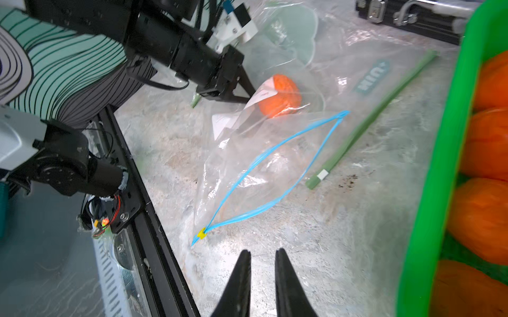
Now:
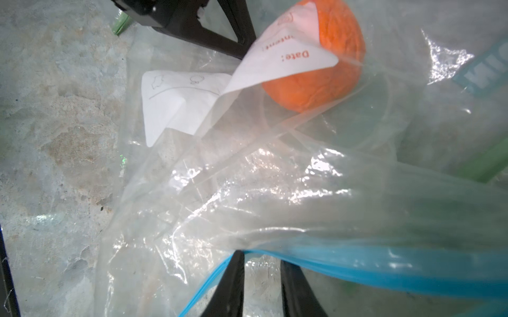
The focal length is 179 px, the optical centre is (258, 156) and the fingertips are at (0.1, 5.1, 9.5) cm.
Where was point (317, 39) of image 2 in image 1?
[273, 88]
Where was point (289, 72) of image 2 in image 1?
[261, 99]
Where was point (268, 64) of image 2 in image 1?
[256, 98]
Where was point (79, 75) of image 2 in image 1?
[177, 129]
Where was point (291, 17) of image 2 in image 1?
[264, 83]
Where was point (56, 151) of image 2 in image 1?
[171, 163]
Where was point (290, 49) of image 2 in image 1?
[262, 92]
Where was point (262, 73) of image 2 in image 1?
[254, 101]
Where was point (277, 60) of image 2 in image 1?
[258, 97]
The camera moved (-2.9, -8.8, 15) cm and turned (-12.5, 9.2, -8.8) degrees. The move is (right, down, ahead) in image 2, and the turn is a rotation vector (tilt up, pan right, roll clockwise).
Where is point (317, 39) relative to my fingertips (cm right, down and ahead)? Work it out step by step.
Match in image 1: (273, 88)
Lens distortion: small
Corrected for the turn = (273, 88) rotated by (12.5, -9.2, 8.8) degrees = (259, 40)
Shift in x = 259 - 317 = -58 px
Pixels from centre = 259 - 258 = 1 px
Depth = (focal length × move right - pixels from centre × move ahead) / shift = (179 × (-2.9) - 1 × 15) / (-58) = (-519.1 - 15) / (-58) = -534.1 / (-58) = 9.2 cm
Right of the camera ≈ 3.0 cm
Down from the camera ≈ -5.6 cm
From the fingertips = (right, down, depth) - fingertips = (3.0, -5.6, 9.2) - (0.1, 5.1, 9.5) = (2.9, -10.7, -0.3) cm
If I closed now, would that point be between the fingertips? no
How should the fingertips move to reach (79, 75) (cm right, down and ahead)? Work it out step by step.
Match in image 1: (177, 129)
Lens distortion: small
Corrected for the turn = (177, 129) rotated by (12.5, -9.2, 8.8) degrees = (141, 65)
Shift in x = 141 - 79 = 62 px
Pixels from centre = 141 - 258 = -117 px
Depth = (focal length × move right - pixels from centre × move ahead) / shift = (179 × (-2.9) - (-117) × 15) / 62 = (-519.1 - (-1755)) / 62 = 1235.9 / 62 = 19.9 cm
Right of the camera ≈ -20.1 cm
Down from the camera ≈ -8.5 cm
From the fingertips = (right, down, depth) - fingertips = (-20.1, -8.5, 19.9) - (0.1, 5.1, 9.5) = (-20.2, -13.6, 10.4) cm
If I closed now, would that point be between the fingertips? no
